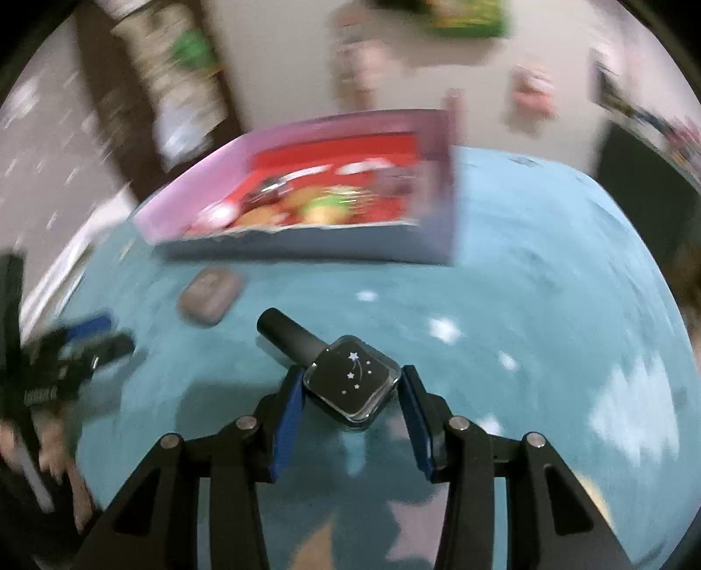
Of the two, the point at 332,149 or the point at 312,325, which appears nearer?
the point at 312,325

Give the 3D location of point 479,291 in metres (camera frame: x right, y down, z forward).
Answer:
(0.082, -0.008, 0.158)

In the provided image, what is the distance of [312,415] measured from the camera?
0.421 feet

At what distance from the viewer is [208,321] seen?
174 mm

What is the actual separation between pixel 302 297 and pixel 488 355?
124 mm

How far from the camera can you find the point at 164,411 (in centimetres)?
14.0

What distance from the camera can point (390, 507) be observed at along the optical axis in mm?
92

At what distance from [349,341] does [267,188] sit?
0.226 m

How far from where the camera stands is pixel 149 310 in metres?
0.212

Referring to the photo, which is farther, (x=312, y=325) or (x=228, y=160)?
(x=228, y=160)

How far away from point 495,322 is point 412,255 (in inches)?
2.79

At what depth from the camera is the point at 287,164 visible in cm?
35.4

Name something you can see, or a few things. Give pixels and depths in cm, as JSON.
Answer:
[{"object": "box", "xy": [307, 246], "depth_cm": 18.9}, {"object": "black nail polish bottle", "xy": [351, 379], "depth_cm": 10.6}]

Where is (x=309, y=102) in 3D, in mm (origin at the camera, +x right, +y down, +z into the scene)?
(-201, -964, 1009)

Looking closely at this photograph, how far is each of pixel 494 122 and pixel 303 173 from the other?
1.089m

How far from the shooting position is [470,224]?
0.662 feet

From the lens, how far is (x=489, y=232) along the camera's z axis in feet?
0.631

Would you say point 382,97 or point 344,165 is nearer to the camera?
point 344,165
